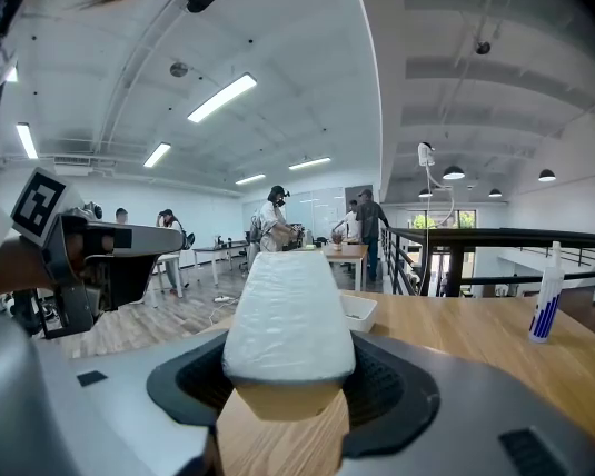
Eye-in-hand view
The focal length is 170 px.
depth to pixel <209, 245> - 5.43 meters
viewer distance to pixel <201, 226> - 5.29 meters
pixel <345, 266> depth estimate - 4.53 meters
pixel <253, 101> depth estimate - 2.86 meters
